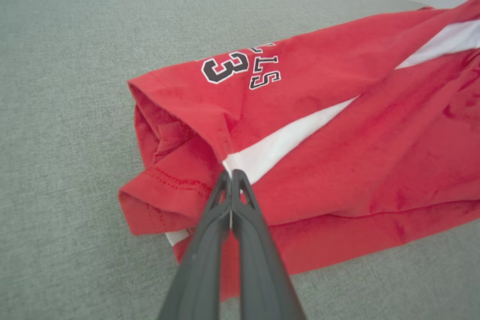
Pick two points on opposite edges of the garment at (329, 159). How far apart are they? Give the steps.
True span ~ 15.9 cm
Opposite edges: (299, 35), (354, 256)
Span in pixels = sqrt((354 - 299)**2 + (256 - 35)**2) = 228 px
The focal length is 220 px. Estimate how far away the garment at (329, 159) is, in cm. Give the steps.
Distance = focal length * true span / span in pixels = 220 * 15.9 / 228 = 15.3 cm
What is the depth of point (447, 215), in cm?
15.0
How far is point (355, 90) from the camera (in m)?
0.150
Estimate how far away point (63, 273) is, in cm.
10.3
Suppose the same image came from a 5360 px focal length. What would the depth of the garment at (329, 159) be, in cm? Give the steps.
Distance = focal length * true span / span in pixels = 5360 * 15.9 / 228 = 373.8 cm
